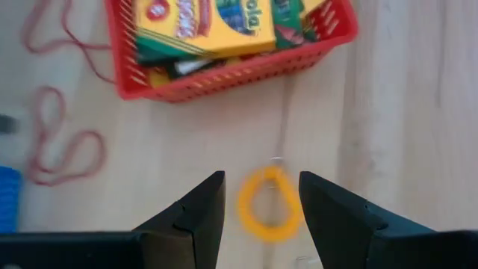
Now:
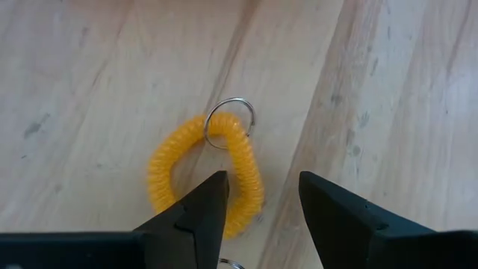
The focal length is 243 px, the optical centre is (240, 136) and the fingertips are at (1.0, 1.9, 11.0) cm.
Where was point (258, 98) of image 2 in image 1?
[304, 155]
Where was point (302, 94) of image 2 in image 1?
[332, 146]
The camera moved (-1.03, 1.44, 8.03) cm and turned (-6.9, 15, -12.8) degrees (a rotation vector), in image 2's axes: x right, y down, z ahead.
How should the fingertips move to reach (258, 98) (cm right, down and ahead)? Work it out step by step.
Match in image 1: (304, 155)
Lens distortion: small
Without the rotation = (304, 155) rotated by (6.9, -15, 12.8) degrees = (237, 132)
Shift in y = 132 - 98 = 34 px
Pixels from centre = 132 - 136 = -4 px
Depth = (focal length · move down - pixels from centre · move ahead) / shift = (243 · 1.44 - (-4) · 8.03) / 34 = (349.92 - (-32.12)) / 34 = 382.04 / 34 = 11.2 cm
Right of the camera = (x - centre x) · depth / focal length = (258 - 240) · 11.2 / 243 = 0.8 cm
Down from the camera = (y - centre y) · depth / focal length = (98 - 136) · 11.2 / 243 = -1.8 cm
Offset = (right, down, depth) - fingertips = (0.8, -1.8, 11.2) - (1.0, 1.9, 11.0) = (-0.2, -3.7, 0.2) cm
Between the fingers? no
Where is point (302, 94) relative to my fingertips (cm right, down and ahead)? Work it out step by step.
Match in image 1: (332, 146)
Lens distortion: small
Without the rotation = (332, 146) rotated by (6.9, -15, 12.8) degrees = (264, 129)
Shift in x = 264 - 302 = -38 px
Pixels from centre = 264 - 240 = 24 px
Depth = (focal length · move right - pixels from centre · move ahead) / shift = (243 · (-1.03) - 24 · 8.03) / (-38) = (-250.29 - 192.72) / (-38) = -443.01 / (-38) = 11.7 cm
Right of the camera = (x - centre x) · depth / focal length = (302 - 240) · 11.7 / 243 = 3.0 cm
Down from the camera = (y - centre y) · depth / focal length = (94 - 136) · 11.7 / 243 = -2.0 cm
Offset = (right, down, depth) - fingertips = (3.0, -2.0, 11.7) - (1.0, 1.9, 11.0) = (2.0, -3.9, 0.7) cm
Between the fingers? no
